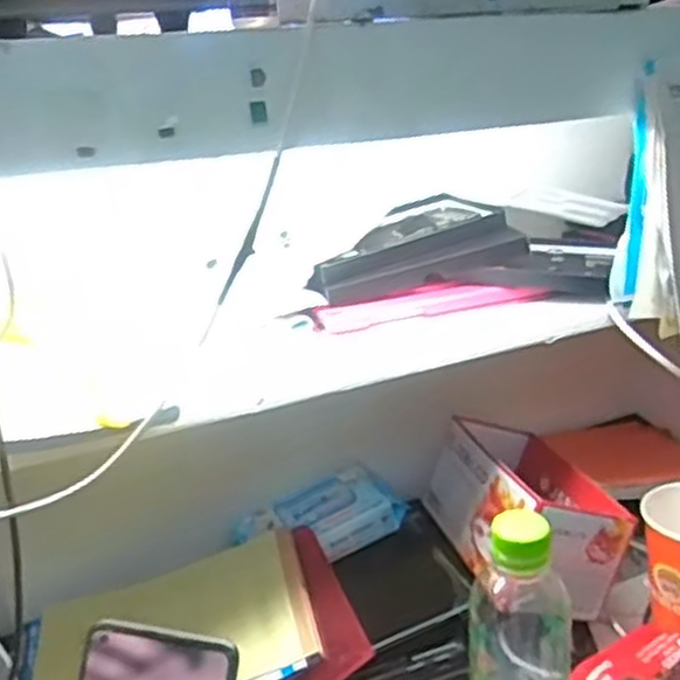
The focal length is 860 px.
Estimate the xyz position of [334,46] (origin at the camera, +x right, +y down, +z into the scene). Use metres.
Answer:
(-0.003, -0.146, 0.416)

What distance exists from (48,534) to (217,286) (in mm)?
270

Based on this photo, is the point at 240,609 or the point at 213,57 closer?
the point at 213,57

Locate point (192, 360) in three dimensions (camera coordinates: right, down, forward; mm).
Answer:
(-102, 13, 597)

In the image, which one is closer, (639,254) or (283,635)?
(639,254)

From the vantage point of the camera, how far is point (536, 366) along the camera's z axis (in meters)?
0.984

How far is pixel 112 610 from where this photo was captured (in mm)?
732

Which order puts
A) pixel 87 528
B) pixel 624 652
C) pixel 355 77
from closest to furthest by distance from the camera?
pixel 355 77
pixel 624 652
pixel 87 528

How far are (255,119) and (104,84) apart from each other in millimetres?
72

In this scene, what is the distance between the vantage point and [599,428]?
1006 mm

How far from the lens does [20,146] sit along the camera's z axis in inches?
14.67

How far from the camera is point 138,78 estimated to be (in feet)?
1.256

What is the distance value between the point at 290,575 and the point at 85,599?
0.177 meters

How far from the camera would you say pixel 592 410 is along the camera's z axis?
0.989 meters

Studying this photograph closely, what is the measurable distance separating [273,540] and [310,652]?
12.4cm

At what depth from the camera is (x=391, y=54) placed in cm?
44.0

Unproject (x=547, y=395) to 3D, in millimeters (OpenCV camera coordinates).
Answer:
(240, 63, 995)

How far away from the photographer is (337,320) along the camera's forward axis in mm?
667

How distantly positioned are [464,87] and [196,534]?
0.483 m

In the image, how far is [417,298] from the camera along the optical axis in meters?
0.696

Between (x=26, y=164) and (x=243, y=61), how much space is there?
0.111 m

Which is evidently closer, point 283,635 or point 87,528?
point 283,635

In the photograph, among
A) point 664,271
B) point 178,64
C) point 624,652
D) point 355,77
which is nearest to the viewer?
point 178,64
